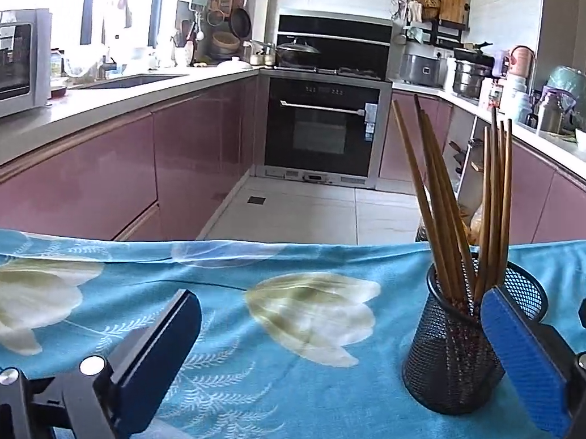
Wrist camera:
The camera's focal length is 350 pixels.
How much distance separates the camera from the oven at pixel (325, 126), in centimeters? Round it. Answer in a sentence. In camera coordinates, the oven at pixel (325, 126) has a depth of 242 centimeters.
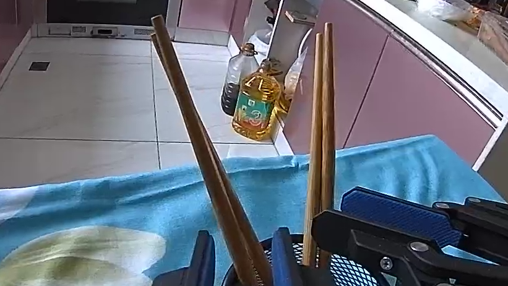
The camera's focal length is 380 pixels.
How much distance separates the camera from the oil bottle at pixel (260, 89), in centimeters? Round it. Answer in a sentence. In camera coordinates, the oil bottle at pixel (260, 89) has a depth of 160 centimeters.
